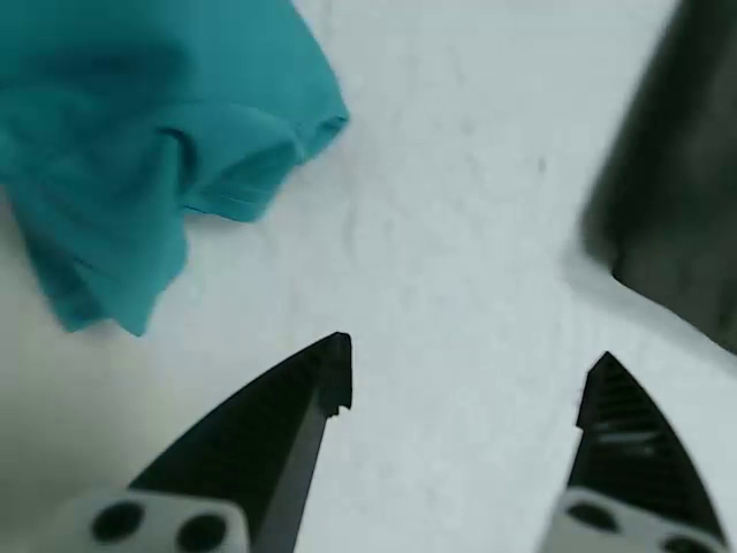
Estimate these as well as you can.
Relative to the camera, is the spot at 600,290 farther off than the spot at 104,154?
A: Yes
B: No
A
So how far is the spot at 600,290 from the spot at 104,154?
A: 21.9 cm
B: 31.4 cm
C: 45.0 cm
D: 64.5 cm
A
Depth of the spot at 78,442 from the viewer?
A: 42.9 cm
B: 21.9 cm
B
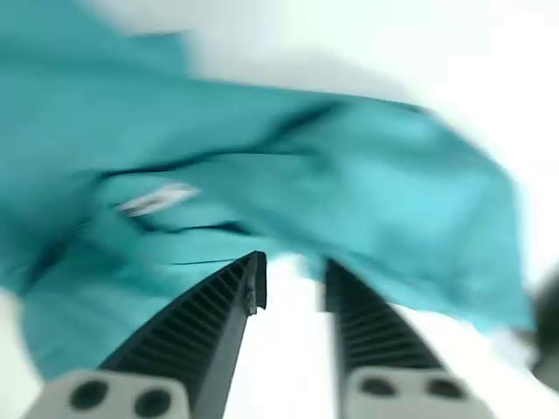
So how far is the spot at 58,93 from the spot at 391,235?
A: 35.5 cm
B: 16.5 cm
B
Depth of the spot at 362,177 from the viewer?
A: 33.5 cm
B: 4.9 cm
C: 17.7 cm
D: 9.4 cm
C
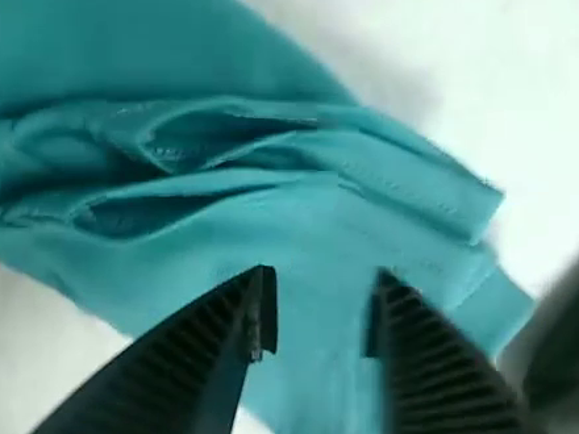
So how far is the spot at 292,380 from the spot at 350,326?
3.0 cm.
Depth of the spot at 254,124 from the viewer?
A: 33.2 cm
B: 17.1 cm
B
